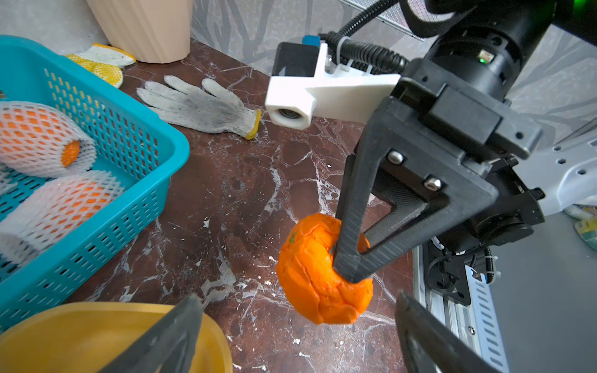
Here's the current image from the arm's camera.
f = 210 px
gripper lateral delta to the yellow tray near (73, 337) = left by 191 mm
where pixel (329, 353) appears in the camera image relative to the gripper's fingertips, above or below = below
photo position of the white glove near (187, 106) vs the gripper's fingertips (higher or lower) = higher
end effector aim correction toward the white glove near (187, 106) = left by 205 mm, up by 35 mm
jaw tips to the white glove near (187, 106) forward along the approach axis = 352 mm
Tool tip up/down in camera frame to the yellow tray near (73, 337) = down
